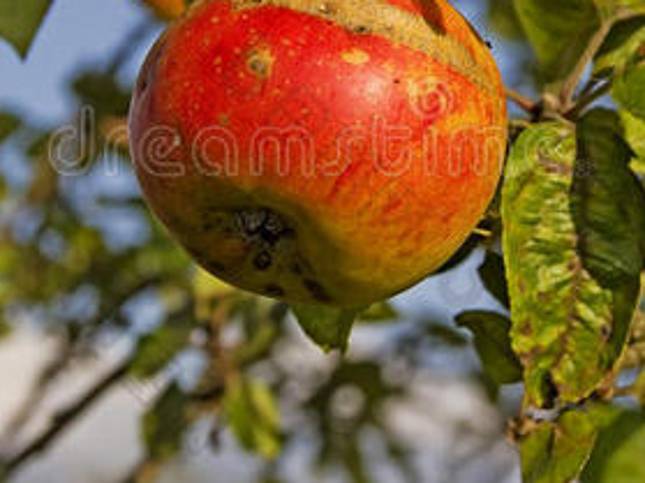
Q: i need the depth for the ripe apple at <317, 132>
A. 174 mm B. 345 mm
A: B. 345 mm
